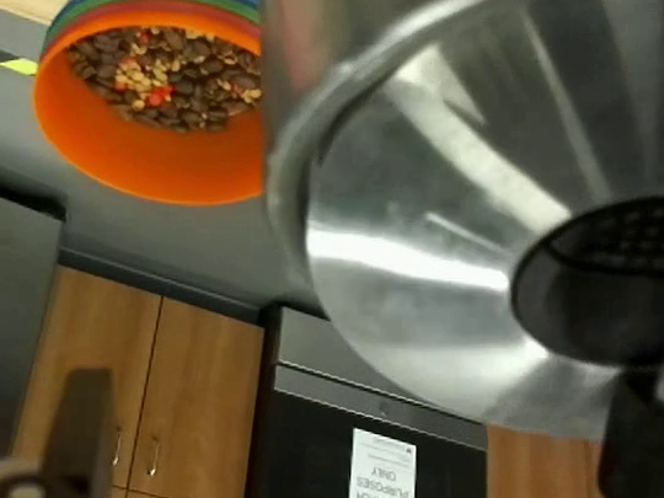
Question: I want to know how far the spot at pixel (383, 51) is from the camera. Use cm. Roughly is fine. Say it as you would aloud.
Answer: Thirteen centimetres

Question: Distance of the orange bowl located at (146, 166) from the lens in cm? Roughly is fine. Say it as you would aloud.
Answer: Forty-five centimetres

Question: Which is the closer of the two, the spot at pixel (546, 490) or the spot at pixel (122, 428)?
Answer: The spot at pixel (122, 428)

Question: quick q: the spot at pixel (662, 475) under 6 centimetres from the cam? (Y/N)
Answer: N

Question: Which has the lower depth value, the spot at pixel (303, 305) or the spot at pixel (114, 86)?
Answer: The spot at pixel (114, 86)

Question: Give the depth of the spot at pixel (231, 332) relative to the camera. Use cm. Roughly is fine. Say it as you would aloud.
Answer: Three hundred twenty-three centimetres

